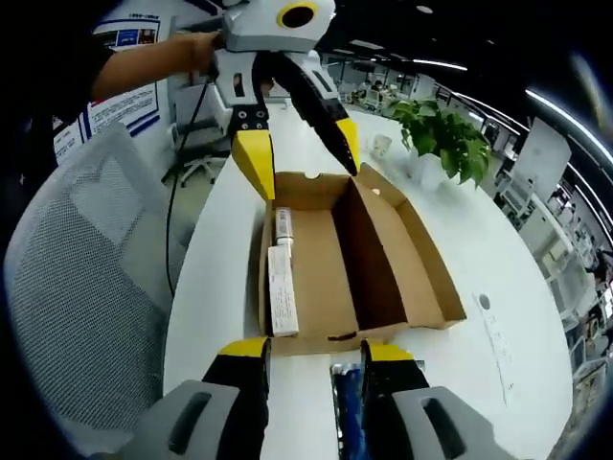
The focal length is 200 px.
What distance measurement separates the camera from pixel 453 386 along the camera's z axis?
20.6cm

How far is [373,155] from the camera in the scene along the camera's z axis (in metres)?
0.702

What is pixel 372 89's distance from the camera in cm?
421.8

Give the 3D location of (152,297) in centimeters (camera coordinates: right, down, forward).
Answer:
(-25.9, 8.2, 23.4)

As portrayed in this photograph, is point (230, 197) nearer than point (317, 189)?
No

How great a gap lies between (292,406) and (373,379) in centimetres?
19.0

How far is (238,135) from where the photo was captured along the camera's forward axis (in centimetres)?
10.1

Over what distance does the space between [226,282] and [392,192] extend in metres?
0.376

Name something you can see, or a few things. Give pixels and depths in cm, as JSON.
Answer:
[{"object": "box", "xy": [359, 264], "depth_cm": 31.4}, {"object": "pack", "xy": [347, 393], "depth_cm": 18.7}, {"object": "pale flat packet", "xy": [281, 287], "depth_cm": 22.6}]

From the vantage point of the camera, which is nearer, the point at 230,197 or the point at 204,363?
the point at 204,363

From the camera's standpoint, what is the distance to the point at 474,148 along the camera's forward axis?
1.281 feet

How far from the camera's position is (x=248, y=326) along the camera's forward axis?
249 millimetres

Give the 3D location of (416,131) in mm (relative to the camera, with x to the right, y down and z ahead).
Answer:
(306, -350, 497)

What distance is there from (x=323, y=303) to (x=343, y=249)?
113 mm

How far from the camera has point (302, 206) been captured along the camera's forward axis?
16.10 inches

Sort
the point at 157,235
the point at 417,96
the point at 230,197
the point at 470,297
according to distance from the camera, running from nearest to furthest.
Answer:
the point at 157,235, the point at 470,297, the point at 230,197, the point at 417,96

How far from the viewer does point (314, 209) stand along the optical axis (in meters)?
0.419

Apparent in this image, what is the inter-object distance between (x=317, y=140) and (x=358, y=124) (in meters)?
0.512
